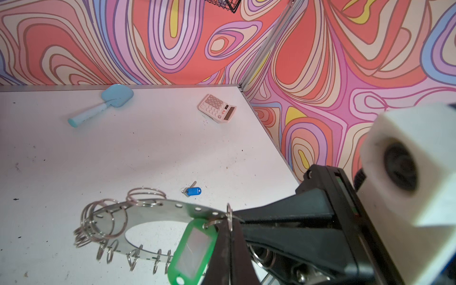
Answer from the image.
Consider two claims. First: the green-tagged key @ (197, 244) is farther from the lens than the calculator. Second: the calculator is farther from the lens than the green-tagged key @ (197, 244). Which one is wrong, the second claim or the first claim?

The first claim.

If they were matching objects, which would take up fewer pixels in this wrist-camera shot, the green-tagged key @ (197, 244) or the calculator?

The calculator.

